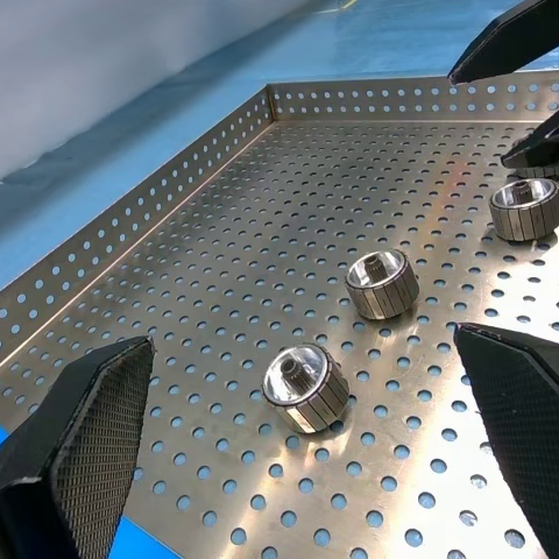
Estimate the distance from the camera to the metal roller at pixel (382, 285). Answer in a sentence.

The metal roller at pixel (382, 285) is at a depth of 0.245 m.

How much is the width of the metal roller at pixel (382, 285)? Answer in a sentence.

The metal roller at pixel (382, 285) has a width of 0.037 m.

